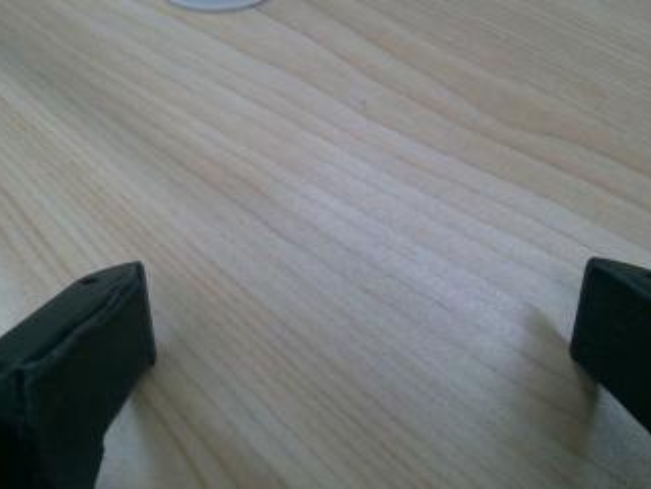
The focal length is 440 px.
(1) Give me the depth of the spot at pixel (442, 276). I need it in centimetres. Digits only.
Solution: 10.5
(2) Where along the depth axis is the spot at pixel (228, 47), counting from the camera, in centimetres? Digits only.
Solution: 14.0
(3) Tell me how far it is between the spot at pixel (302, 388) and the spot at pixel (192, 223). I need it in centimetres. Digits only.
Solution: 4.9
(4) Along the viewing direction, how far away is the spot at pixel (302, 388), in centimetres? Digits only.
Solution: 9.3
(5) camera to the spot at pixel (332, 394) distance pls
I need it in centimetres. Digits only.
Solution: 9.3
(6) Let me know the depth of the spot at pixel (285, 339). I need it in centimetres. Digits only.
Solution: 9.8
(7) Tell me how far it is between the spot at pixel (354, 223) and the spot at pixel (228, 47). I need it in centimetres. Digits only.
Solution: 7.4
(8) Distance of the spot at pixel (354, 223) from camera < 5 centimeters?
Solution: No.
